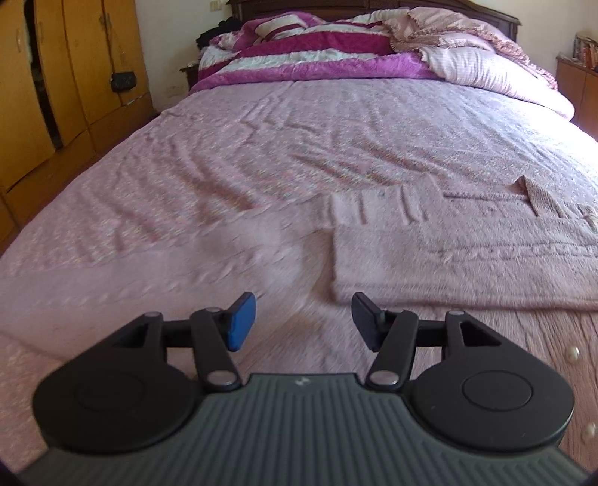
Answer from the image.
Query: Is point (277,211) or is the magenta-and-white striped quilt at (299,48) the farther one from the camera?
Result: The magenta-and-white striped quilt at (299,48)
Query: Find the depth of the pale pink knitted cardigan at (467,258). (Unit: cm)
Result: 20.9 cm
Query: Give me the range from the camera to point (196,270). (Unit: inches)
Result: 9.0 in
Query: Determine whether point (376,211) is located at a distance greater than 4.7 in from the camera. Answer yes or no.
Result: Yes
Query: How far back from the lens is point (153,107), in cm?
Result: 217.5 cm
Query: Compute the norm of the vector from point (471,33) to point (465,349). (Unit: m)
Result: 1.439 m
